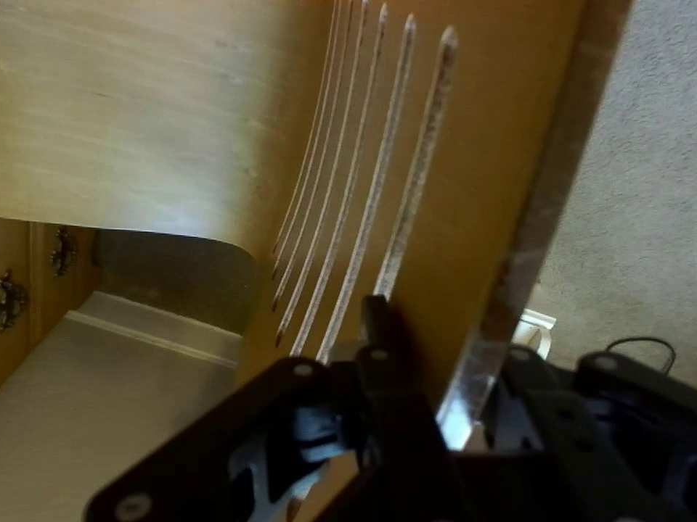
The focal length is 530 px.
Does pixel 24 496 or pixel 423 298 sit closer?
pixel 423 298

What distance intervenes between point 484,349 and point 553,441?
0.96 inches

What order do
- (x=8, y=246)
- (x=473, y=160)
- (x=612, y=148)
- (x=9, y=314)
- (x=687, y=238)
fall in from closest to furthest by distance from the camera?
(x=473, y=160)
(x=8, y=246)
(x=9, y=314)
(x=612, y=148)
(x=687, y=238)

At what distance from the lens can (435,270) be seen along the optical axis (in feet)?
0.431

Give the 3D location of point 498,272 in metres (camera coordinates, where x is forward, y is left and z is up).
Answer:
(0.105, -0.029, -0.002)

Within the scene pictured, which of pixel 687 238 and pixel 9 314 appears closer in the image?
pixel 9 314

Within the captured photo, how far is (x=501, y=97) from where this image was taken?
0.111m

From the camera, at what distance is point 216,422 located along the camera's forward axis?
101 millimetres

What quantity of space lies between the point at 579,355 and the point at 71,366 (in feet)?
3.293

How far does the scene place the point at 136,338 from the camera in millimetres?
1081

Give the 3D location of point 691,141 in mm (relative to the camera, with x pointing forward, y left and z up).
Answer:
(881, -543, 190)

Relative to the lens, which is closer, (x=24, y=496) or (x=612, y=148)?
(x=24, y=496)

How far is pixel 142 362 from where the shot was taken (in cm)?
104.2

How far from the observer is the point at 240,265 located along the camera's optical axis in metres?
1.094

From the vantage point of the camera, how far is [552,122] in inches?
3.71

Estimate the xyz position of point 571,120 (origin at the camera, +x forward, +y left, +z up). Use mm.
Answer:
(94, -38, 24)

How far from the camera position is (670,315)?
105.8 centimetres

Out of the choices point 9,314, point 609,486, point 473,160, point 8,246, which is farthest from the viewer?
point 9,314

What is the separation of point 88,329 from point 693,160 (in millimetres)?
1136

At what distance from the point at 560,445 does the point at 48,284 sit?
3.219 feet

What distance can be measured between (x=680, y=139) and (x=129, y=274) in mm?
1052

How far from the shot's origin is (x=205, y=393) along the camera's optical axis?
1044 millimetres

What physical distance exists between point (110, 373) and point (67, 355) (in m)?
0.088
